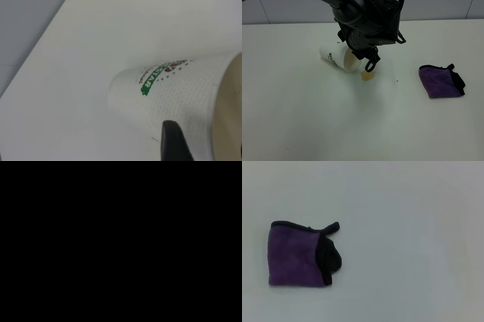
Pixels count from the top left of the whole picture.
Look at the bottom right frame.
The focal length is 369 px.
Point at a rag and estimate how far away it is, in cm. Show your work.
Pixel: (301, 254)
Edges: (267, 253), (339, 254)
Size in the image = sqrt((339 - 267)**2 + (254 - 253)**2) = 72 px
Physical size ~ 11.1 cm
Depth = focal length * physical size / size in the image = 369 * 11.1 / 72 = 56.9 cm
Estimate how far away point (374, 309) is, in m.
0.541
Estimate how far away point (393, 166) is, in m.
0.707
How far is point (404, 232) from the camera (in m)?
0.620
